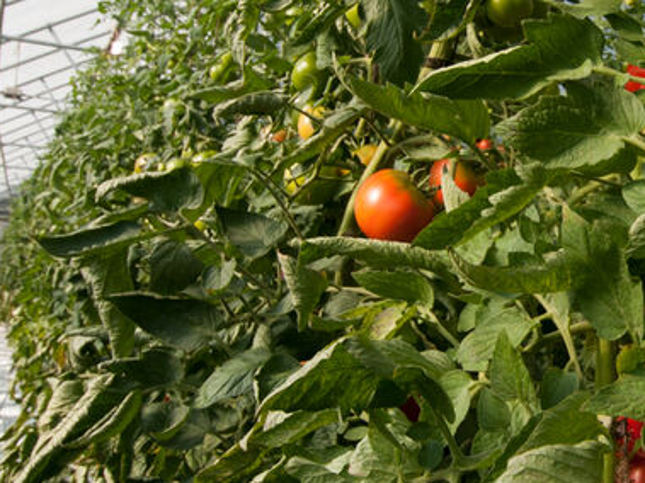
The cluster of red tomatoes @ column 407, row 201 lies at a distance from the green tomato leaf @ column 523, row 63 of about 258 mm.
Looking through the camera, the green tomato leaf @ column 523, row 63 is about 611 mm away.
The estimated distance from pixel column 210, row 262 to pixel column 548, row 60 is 384 mm.
The distance of pixel column 639, row 400 from pixel column 620, row 298 is about 79 mm.
The range from the camera to the cluster of red tomatoes @ column 407, row 201 is 849 mm.
From the viewpoint of this photo, pixel column 639, row 400 is 515 mm away.
In camera coordinates, pixel column 210, row 262 has a depth of 878 mm.
Pixel column 620, row 298 lies at roughly 578 mm from the camera.
